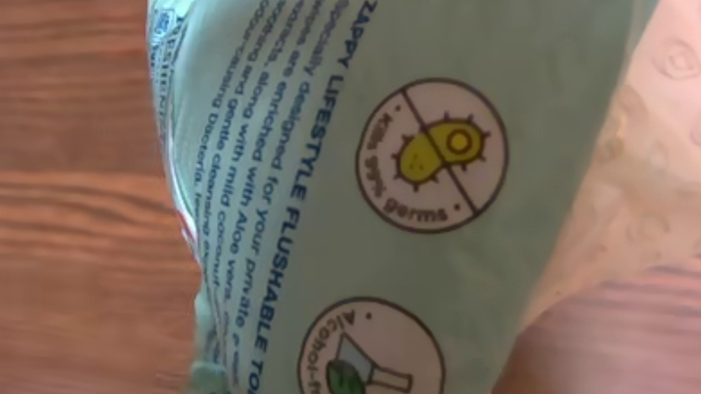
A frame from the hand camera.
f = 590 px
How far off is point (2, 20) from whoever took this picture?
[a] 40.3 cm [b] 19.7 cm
[b]

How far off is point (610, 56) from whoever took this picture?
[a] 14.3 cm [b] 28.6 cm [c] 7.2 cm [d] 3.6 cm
[c]

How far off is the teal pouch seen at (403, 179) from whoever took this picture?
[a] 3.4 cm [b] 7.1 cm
[b]

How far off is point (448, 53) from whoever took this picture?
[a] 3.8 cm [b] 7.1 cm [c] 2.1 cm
[b]

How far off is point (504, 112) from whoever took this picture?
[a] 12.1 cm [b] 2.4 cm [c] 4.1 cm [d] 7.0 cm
[d]

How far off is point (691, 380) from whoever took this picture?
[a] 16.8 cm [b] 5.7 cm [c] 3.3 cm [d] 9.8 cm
[a]

